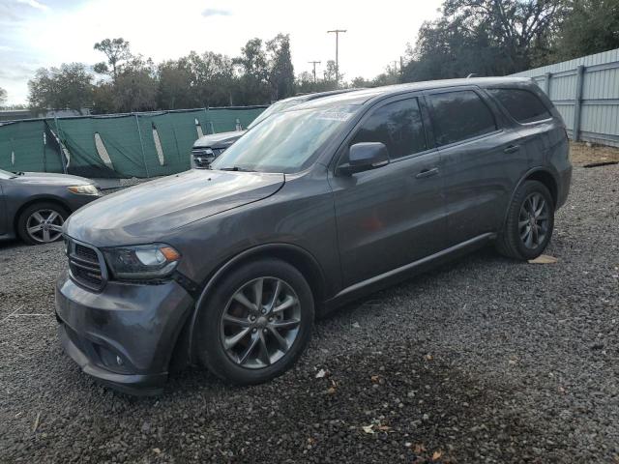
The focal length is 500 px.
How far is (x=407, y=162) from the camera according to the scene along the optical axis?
387cm

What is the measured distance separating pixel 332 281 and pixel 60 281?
6.02 ft

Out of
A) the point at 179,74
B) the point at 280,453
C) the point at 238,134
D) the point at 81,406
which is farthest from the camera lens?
the point at 179,74

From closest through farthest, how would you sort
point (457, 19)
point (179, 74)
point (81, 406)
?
1. point (81, 406)
2. point (457, 19)
3. point (179, 74)

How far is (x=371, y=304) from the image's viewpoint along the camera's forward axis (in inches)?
166

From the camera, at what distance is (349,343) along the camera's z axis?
3.59 metres

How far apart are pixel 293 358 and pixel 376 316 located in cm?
100

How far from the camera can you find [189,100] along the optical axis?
7900cm

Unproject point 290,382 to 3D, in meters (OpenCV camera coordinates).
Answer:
(-0.12, 0.95, 3.16)

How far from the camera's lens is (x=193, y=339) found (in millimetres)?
2854

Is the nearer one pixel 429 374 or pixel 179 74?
pixel 429 374

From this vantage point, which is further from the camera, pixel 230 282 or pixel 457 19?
pixel 457 19

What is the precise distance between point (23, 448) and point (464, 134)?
3908mm

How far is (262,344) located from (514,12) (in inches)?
2028

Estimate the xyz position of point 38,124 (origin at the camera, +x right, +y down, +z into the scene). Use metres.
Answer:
(-6.90, -2.74, 12.67)

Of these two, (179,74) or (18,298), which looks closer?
(18,298)

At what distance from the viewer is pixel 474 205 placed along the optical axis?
4301 millimetres

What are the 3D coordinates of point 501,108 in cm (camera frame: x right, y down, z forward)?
(181, -116, 470)

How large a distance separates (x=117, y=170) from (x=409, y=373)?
1276cm

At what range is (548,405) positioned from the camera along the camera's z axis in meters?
2.73

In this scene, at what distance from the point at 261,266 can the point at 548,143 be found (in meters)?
3.43

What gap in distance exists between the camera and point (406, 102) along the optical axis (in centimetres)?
406

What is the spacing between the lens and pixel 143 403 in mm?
3055
